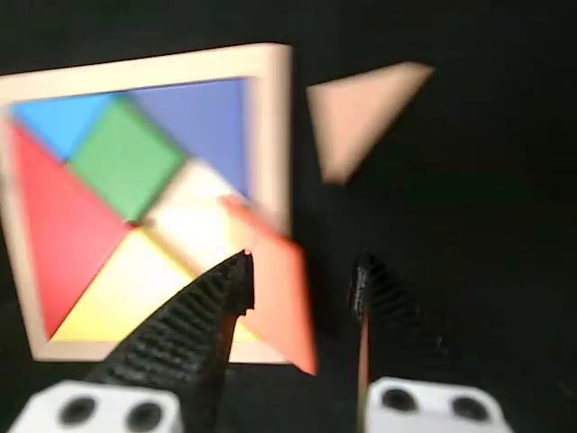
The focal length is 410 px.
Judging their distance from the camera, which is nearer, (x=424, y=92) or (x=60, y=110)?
(x=424, y=92)

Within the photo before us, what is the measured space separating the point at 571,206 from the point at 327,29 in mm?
102

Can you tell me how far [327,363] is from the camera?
0.16 meters

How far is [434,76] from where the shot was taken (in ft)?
0.46

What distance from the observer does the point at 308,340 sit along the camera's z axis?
152 millimetres

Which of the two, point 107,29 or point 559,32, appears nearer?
point 559,32

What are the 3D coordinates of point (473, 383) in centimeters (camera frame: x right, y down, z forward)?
(3.7, 3.4, 8.0)

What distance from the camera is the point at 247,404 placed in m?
0.17

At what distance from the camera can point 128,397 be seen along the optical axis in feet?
0.25

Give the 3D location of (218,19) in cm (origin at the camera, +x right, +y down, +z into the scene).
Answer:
(-2.4, -7.0, 15.0)

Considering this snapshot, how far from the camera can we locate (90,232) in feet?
0.56

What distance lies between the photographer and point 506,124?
0.449 feet

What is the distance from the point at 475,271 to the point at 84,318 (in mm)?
160

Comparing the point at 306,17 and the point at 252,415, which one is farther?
the point at 252,415

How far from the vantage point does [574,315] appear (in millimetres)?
144

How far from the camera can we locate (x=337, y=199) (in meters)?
0.15

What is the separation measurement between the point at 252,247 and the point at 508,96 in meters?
0.10

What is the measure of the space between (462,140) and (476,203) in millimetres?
23

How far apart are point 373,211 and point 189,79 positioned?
0.08 m

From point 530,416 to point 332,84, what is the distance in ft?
0.47

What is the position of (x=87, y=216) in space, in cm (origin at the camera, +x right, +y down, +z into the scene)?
(-8.1, 0.2, 16.9)
